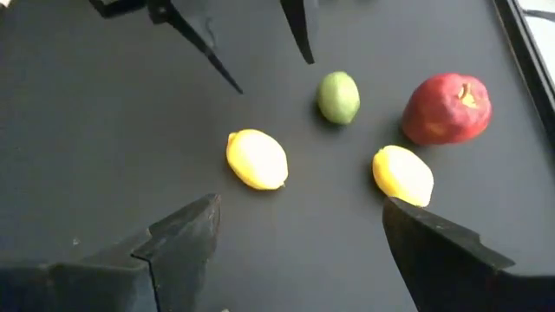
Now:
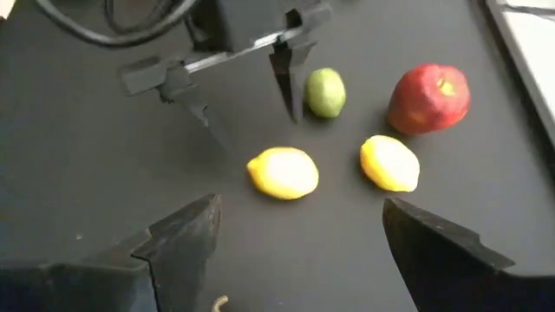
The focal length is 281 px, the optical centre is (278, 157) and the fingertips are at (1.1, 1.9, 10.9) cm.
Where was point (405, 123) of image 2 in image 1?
[420, 133]
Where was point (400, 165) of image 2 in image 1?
[413, 178]
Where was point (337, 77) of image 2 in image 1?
[352, 83]
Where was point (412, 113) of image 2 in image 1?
[429, 123]
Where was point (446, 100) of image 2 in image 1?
[466, 113]
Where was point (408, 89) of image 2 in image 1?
[427, 99]
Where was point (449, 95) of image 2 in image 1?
[470, 107]
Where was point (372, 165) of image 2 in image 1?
[385, 177]
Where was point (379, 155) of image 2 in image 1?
[392, 167]
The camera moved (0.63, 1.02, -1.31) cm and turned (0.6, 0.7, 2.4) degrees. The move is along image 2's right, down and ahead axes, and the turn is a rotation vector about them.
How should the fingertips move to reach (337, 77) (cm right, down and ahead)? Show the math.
Same point in image 1: (352, 83)
Lens distortion: small
With the camera's turn undone = (352, 83) rotated by (-0.6, -0.7, -2.4) degrees = (345, 83)
Parallax in x = 345 − 337 = 8 px, too small to triangulate
Depth by eye ≈ 32.4 cm
Right of the camera = (x − centre x) × depth ÷ focal length = (337 − 278) × 32.4 ÷ 281 = 6.8 cm
Down from the camera = (y − centre y) × depth ÷ focal length = (77 − 157) × 32.4 ÷ 281 = -9.2 cm
From the fingertips = (right, down, depth) − fingertips = (6.8, -9.2, 32.4) − (1.1, 1.9, 10.9) = (5.7, -11.1, 21.5) cm
Would closing now pinch that exact spot? no
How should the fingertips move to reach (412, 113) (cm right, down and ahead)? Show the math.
Same point in image 1: (429, 123)
Lens distortion: small, but the point shifts too little to triangulate reliably
Depth by eye ≈ 30.4 cm
Right of the camera ≈ 14.6 cm
Down from the camera ≈ -4.9 cm
From the fingertips = (right, down, depth) − fingertips = (14.6, -4.9, 30.4) − (1.1, 1.9, 10.9) = (13.5, -6.8, 19.5) cm
Would closing now pinch that exact spot? no
